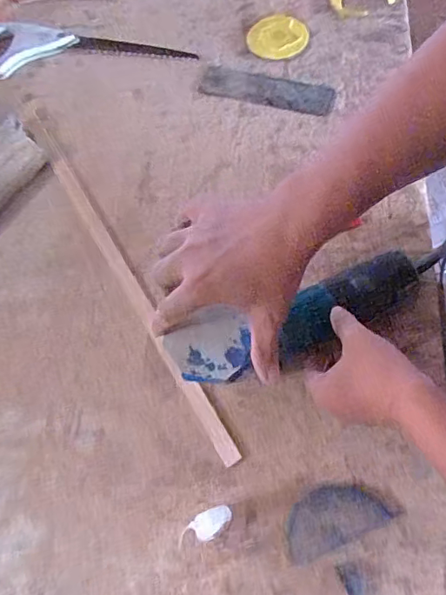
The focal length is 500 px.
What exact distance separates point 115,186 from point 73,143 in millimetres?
111

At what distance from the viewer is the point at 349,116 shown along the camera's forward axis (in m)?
0.667

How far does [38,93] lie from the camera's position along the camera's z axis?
0.784 m

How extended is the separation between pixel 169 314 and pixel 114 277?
9.33 inches

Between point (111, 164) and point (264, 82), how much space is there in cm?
24.9

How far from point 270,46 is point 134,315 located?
0.454 meters

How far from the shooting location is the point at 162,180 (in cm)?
67.8

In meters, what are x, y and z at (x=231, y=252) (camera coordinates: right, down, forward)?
(0.010, -0.036, 0.383)

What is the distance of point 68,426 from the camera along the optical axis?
58.1 cm

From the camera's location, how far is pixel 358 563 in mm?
471

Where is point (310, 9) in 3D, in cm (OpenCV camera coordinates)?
(14.3, -46.4, 75.3)

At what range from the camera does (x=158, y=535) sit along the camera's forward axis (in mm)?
514

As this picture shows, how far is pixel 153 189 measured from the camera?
67.5 centimetres

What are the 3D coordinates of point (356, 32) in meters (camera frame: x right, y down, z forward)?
(0.208, -0.414, 0.720)

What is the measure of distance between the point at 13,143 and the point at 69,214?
0.438 feet

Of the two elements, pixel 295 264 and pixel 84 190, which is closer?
pixel 295 264

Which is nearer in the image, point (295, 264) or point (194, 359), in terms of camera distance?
point (295, 264)

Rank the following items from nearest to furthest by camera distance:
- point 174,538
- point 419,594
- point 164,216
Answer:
point 419,594 < point 174,538 < point 164,216

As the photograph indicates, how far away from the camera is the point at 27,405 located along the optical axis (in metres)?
0.600

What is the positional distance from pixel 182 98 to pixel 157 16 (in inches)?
7.23

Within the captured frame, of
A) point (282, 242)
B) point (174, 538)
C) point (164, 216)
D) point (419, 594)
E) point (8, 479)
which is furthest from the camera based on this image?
point (164, 216)

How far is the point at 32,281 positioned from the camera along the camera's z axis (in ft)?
2.166
